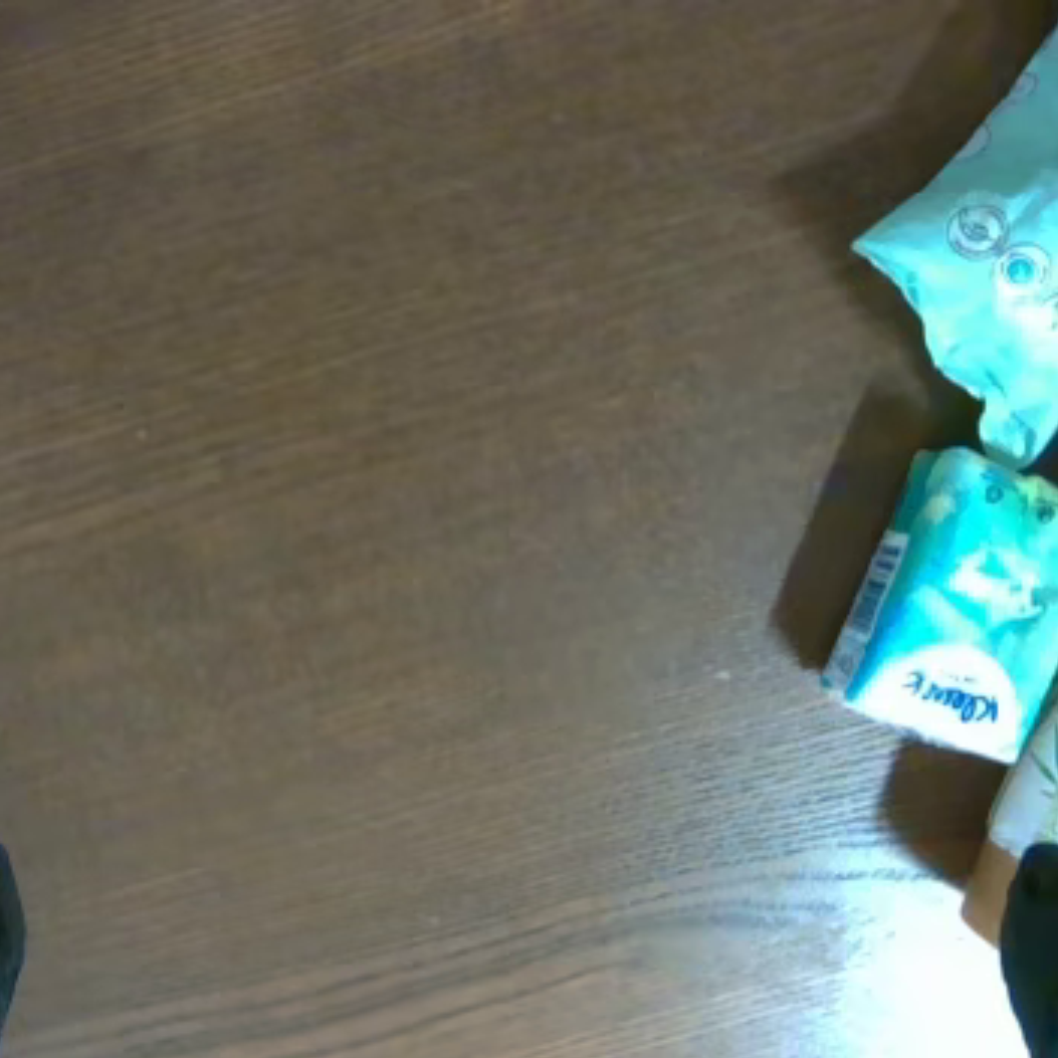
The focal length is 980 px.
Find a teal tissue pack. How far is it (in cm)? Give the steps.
Position in the image: (987, 562)
Edge pixels: (915, 733), (1024, 478)
Span in pixels = √((1024 − 915)² + (733 − 478)²) = 277 px
Physical span ≈ 7.5 cm
Depth = focal length × physical span ÷ span in pixels = 980 × 7.5 ÷ 277 = 26.5 cm
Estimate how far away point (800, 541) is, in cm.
29.0
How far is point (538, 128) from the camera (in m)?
0.276
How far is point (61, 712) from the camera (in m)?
0.291
